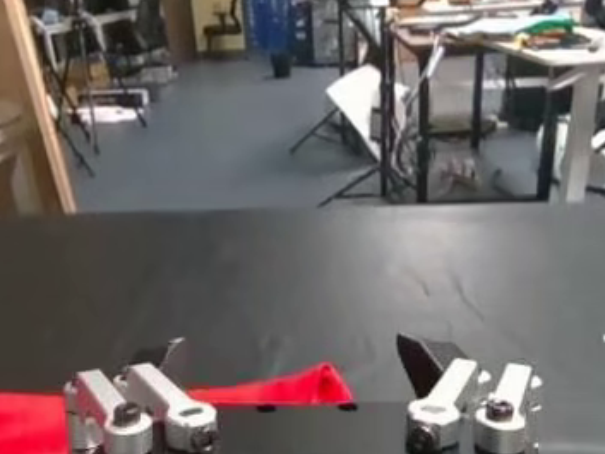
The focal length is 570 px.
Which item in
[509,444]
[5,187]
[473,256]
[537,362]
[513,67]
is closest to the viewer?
[509,444]

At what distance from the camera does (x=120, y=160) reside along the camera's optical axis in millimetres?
3596

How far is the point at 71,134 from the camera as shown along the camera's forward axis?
13.518 feet

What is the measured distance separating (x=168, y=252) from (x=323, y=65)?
19.541 feet

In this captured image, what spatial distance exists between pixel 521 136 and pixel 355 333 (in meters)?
3.321

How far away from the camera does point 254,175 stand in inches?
124.55

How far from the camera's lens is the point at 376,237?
0.574 metres

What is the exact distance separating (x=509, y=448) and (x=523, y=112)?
3882 mm

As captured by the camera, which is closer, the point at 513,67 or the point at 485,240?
the point at 485,240

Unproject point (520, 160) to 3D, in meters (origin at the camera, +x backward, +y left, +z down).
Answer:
(-3.077, -1.157, -0.357)

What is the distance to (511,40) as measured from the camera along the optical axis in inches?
65.23

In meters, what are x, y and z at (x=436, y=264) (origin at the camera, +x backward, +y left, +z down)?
(-0.519, -0.120, 0.034)

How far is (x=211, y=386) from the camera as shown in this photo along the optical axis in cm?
38.7

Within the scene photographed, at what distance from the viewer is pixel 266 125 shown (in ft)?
13.415

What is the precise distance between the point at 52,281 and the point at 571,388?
443mm

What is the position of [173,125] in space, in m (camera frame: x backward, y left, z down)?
(-4.278, 0.990, -0.776)

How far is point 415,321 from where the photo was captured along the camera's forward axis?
442 millimetres

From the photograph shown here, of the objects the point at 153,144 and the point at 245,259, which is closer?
the point at 245,259

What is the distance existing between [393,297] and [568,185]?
1.362 meters

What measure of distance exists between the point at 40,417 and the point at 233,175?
9.453ft

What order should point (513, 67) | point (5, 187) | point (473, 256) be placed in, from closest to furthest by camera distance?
point (473, 256) → point (5, 187) → point (513, 67)

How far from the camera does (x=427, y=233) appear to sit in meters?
0.572
